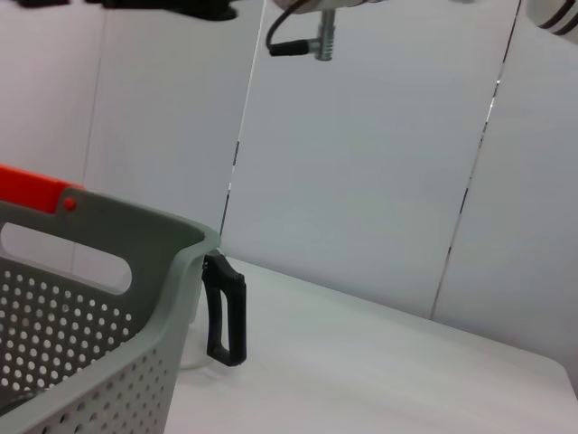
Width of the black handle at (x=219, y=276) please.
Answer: Around 0.039 metres, I'd say.
